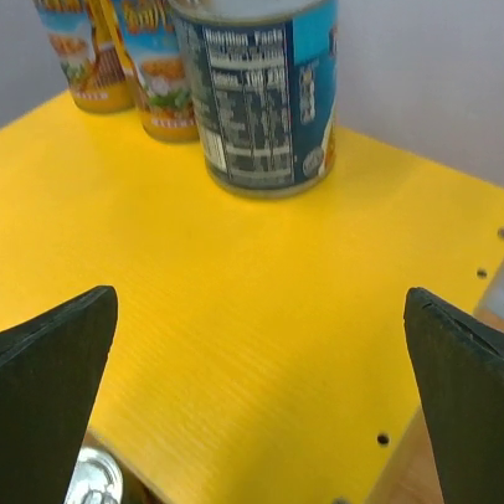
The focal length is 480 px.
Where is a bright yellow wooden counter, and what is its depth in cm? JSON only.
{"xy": [72, 226], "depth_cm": 28.8}
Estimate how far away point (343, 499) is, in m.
0.183
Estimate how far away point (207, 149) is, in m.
0.285
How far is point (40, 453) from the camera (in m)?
0.104
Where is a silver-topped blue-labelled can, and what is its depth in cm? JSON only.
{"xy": [256, 78], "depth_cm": 23.0}
